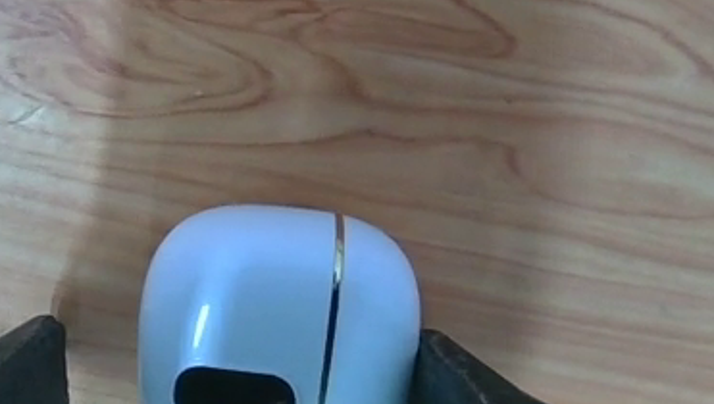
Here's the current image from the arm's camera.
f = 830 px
**From this vantage point, how far off is the white case seen at (278, 354)? (in inches)**
5.0 in

**From this vantage point, how far off is the spot at pixel (145, 126)? (in inches)**
5.2 in

**From this vantage point, how far off is the spot at pixel (659, 277)? (in inches)**
5.9 in

**From this vantage point, how far off is the spot at pixel (609, 310)? (in inches)**
6.0 in

**From this vantage point, how far off is the spot at pixel (237, 35)? (in inches)**
5.0 in

